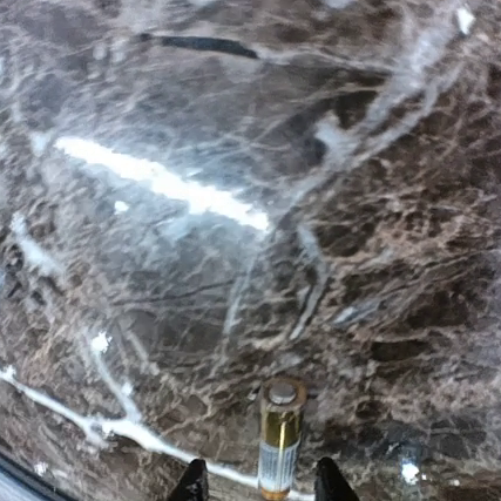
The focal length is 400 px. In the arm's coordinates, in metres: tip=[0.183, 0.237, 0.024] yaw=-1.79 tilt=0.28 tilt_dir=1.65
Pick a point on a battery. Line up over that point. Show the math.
Battery: pixel (283, 394)
Spot straight below the gripper: (264, 467)
Gap right in the picture ≈ 0.004 m
Gap up in the picture ≈ 0.025 m
Picture right, in the arm's axes = (cos(yaw), sin(yaw)) = (cos(-1.79), sin(-1.79)) = (-0.217, -0.976)
Picture up, in the arm's axes = (-sin(yaw), cos(yaw)) = (0.976, -0.217)
Move = gap right × picture right + gap up × picture up = 0.004 × (-0.217, -0.976) + 0.025 × (0.976, -0.217) = (0.024, -0.009) m
New position = tip + move = (0.183, 0.237) + (0.024, -0.009) = (0.207, 0.228) m
Distance to move = √(0.024² + (-0.009)²) = 0.026 m
Lined up before the move (within 0.02 m)? 0.026 ≥ 0.02, so no
